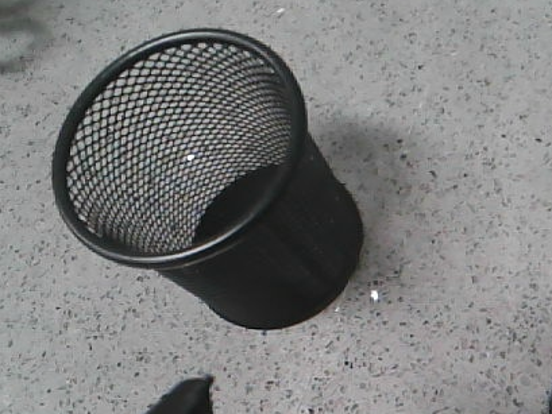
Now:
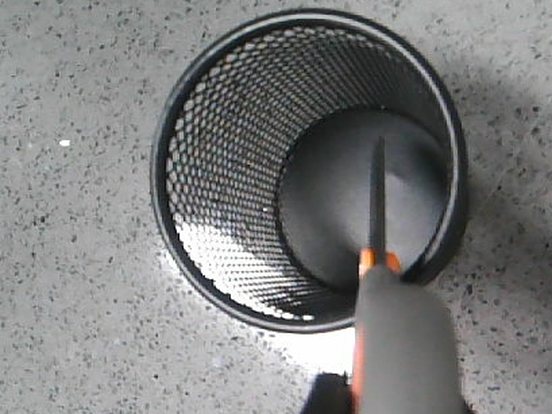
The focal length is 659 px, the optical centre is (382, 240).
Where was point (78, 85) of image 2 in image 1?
[15, 213]
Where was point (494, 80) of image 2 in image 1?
[362, 127]
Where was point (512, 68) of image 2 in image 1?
[374, 116]
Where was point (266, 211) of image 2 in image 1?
hidden
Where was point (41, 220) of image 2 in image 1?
out of view
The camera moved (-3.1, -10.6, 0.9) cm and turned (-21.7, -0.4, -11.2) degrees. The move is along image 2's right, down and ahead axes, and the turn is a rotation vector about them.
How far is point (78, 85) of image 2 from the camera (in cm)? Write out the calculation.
Same point in image 1: (15, 213)
Lens distortion: small
With the camera's turn undone = (15, 213) rotated by (21.7, 0.4, 11.2) degrees = (18, -135)
Parallax in y = -135 − 85 = -220 px
Pixels from centre = -135 − 240 = -375 px
Depth = (focal length × move down − pixels from centre × move ahead) ÷ parallax = (659 × (-10.6) − (-375) × 0.9) ÷ (-220) = (-6985.4 − (-337.5)) ÷ (-220) = -6647.9 ÷ (-220) = 30.2 cm
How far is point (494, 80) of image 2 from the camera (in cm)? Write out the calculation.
Same point in image 1: (362, 127)
Lens distortion: small
With the camera's turn undone = (362, 127) rotated by (21.7, 0.4, 11.2) degrees = (417, -163)
Parallax in y = -163 − 80 = -243 px
Pixels from centre = -163 − 240 = -403 px
Depth = (focal length × move down − pixels from centre × move ahead) ÷ parallax = (659 × (-10.6) − (-403) × 0.9) ÷ (-243) = (-6985.4 − (-362.7)) ÷ (-243) = -6622.7 ÷ (-243) = 27.3 cm
